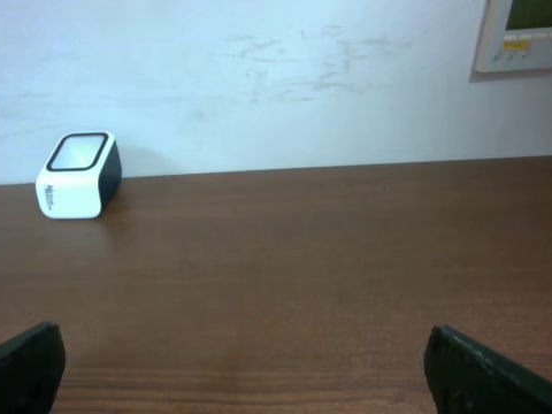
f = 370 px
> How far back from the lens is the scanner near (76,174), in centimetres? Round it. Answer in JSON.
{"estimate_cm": 48}
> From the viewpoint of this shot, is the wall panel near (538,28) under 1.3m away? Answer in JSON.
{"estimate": true}
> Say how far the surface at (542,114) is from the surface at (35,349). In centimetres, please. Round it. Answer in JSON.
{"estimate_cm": 75}
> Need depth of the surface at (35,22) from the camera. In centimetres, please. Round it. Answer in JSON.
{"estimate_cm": 50}
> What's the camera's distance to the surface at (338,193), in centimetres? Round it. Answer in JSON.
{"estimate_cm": 55}
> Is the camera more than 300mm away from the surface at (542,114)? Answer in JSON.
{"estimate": true}
